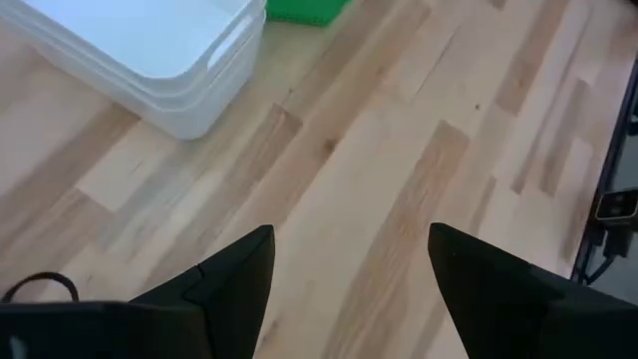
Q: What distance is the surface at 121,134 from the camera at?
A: ~307 mm.
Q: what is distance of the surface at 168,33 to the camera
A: ~300 mm.
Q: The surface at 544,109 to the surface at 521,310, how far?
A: ~485 mm.
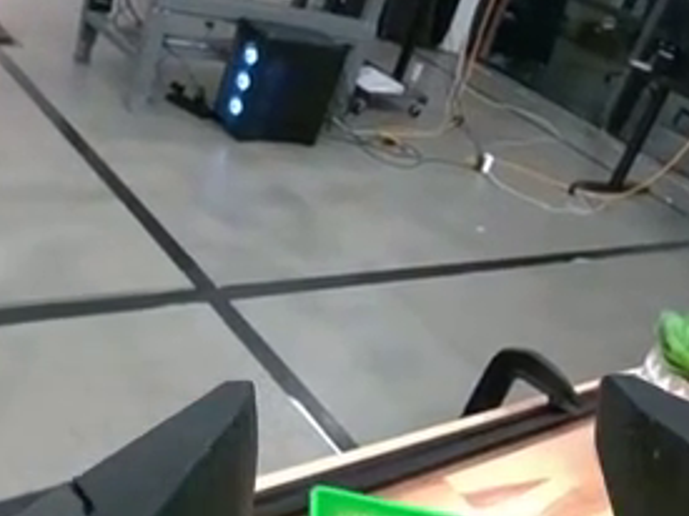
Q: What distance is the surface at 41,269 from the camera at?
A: ~2168 mm.
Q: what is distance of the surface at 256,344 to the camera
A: ~2180 mm.
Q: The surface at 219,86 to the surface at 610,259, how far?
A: ~1932 mm.
